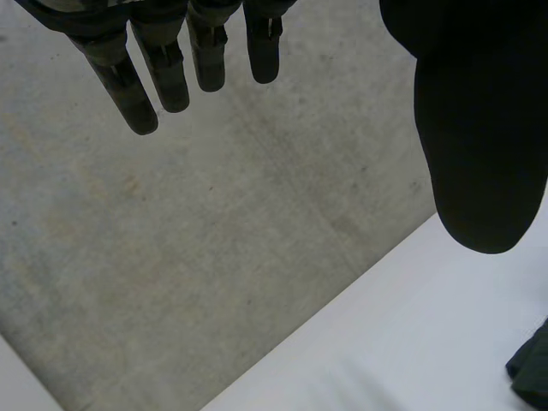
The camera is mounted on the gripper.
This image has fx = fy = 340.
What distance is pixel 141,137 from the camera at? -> ~0.624 metres
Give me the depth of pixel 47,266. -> ~0.588 metres
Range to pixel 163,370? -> ~0.619 metres
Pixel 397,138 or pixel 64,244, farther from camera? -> pixel 397,138
